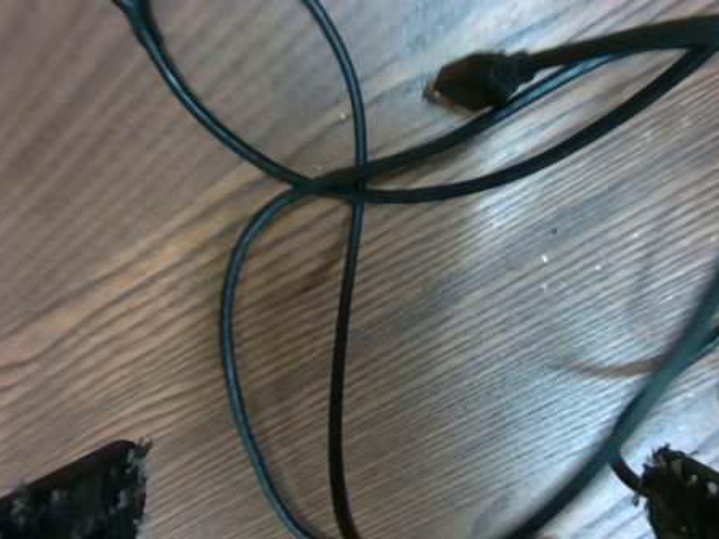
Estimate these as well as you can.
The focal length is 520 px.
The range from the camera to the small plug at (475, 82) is 17 centimetres.
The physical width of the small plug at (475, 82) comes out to 2 centimetres.
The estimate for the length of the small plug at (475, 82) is 3 centimetres.
